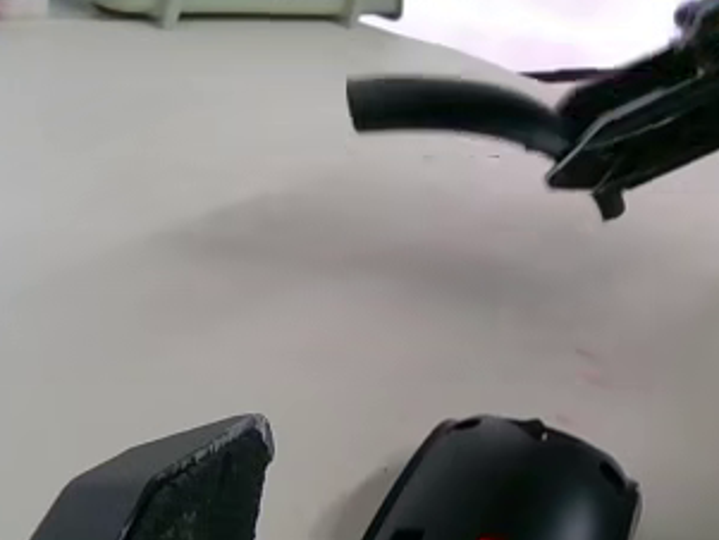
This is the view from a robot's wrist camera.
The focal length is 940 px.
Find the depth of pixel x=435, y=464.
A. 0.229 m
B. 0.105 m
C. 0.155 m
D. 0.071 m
A
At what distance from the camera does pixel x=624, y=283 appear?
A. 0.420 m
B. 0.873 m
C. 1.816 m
A
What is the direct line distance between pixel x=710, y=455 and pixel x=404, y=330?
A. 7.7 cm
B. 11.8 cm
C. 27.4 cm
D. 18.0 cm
B
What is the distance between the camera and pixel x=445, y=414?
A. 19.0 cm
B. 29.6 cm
B
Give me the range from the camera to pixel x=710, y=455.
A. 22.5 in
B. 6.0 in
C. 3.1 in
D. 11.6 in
D
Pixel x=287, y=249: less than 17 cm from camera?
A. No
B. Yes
A
